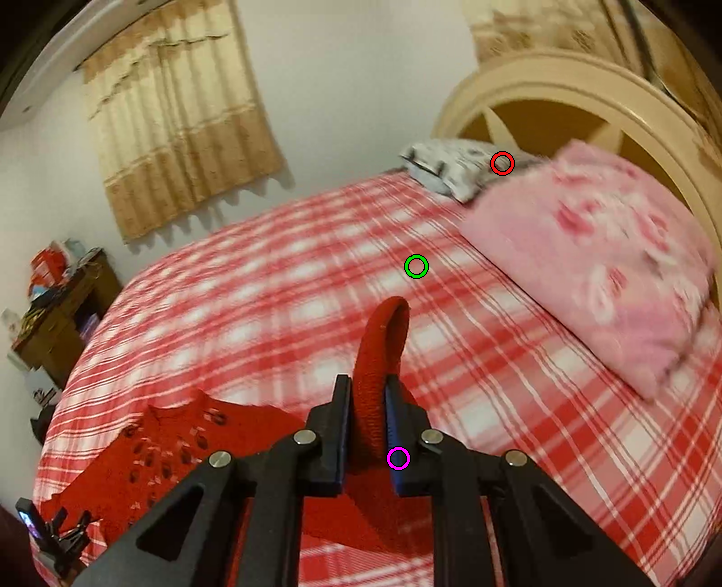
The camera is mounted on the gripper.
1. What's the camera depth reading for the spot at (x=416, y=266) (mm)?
585 mm
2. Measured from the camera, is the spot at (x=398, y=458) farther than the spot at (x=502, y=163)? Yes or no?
No
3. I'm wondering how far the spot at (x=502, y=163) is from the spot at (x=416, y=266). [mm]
501 mm
